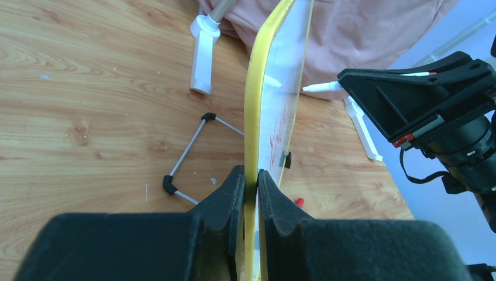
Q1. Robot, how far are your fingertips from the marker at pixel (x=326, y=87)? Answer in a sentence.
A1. From the fingertips, the distance to the marker at pixel (x=326, y=87) comes to 158 millimeters.

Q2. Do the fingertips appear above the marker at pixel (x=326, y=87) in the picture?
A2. No.

